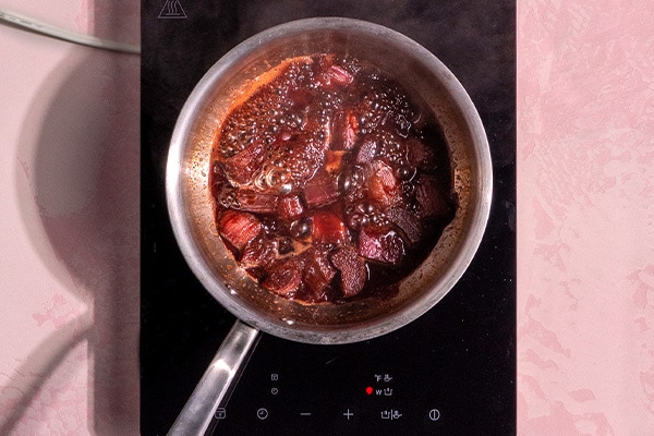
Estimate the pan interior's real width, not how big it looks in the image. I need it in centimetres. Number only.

21.8

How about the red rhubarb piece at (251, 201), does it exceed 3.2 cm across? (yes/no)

No.

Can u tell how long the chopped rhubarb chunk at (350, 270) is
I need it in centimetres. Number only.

3.4

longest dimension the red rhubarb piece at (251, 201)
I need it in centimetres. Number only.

3.8

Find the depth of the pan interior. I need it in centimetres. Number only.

64.1

